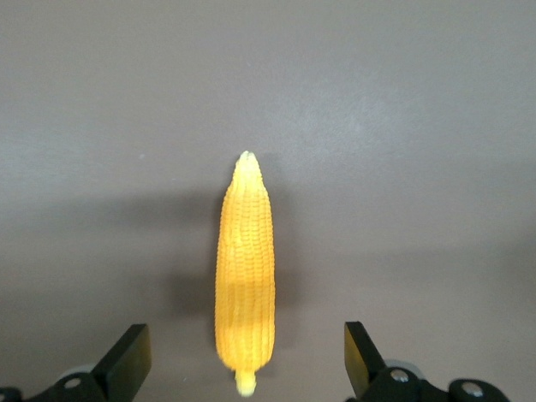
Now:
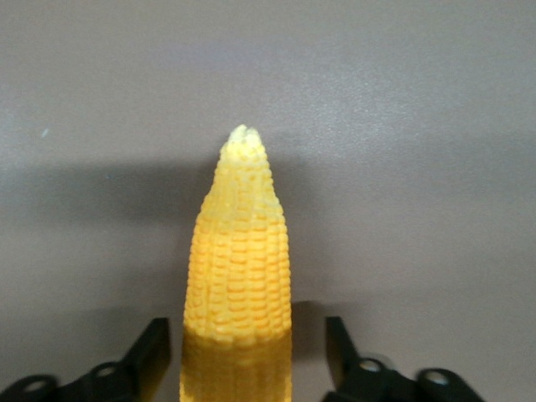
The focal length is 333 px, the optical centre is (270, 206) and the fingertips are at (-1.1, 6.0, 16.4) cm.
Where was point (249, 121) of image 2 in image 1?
[250, 148]
